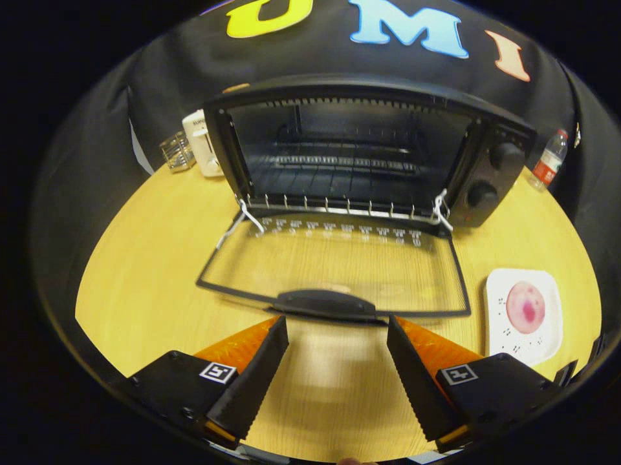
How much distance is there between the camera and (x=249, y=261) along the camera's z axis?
0.25 meters

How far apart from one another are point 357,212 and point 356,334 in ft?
0.49

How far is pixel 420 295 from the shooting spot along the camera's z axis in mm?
185

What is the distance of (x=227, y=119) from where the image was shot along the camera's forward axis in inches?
6.60

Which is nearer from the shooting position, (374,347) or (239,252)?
(374,347)

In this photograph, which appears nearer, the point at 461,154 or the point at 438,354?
the point at 438,354

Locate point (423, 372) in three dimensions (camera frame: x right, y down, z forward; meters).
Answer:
(0.047, 0.073, 0.062)

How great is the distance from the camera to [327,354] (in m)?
0.16

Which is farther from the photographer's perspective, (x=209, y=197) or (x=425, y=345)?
(x=209, y=197)

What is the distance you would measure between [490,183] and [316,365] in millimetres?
274

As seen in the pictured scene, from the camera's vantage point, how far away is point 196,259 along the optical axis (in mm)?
268

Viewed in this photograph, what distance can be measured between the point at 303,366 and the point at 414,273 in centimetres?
16.3

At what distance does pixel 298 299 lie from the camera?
172 millimetres

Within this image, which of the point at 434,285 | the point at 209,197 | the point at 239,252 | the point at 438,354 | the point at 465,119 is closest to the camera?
the point at 438,354

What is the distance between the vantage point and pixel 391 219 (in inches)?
8.90

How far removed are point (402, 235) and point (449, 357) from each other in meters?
0.20

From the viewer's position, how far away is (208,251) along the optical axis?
0.28 m

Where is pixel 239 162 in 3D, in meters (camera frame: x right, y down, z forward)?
(-0.083, -0.089, 0.213)

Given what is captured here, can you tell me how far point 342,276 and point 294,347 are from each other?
10.1 centimetres

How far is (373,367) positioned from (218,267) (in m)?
0.22

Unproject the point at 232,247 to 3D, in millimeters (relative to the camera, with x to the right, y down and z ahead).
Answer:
(-107, 23, 271)

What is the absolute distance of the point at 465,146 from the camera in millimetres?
140

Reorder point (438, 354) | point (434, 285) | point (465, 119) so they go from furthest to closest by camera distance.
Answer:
point (434, 285), point (465, 119), point (438, 354)
